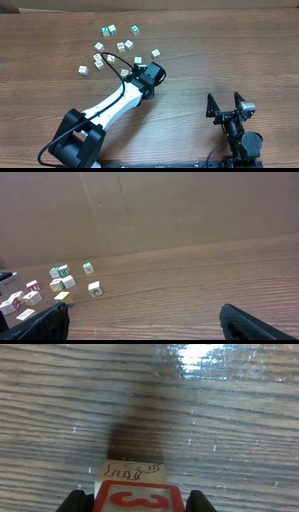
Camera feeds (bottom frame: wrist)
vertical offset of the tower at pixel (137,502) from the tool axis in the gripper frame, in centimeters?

Up: 0.5 centimeters.

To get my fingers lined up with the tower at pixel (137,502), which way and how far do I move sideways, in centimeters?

Right: 0.4 centimeters.

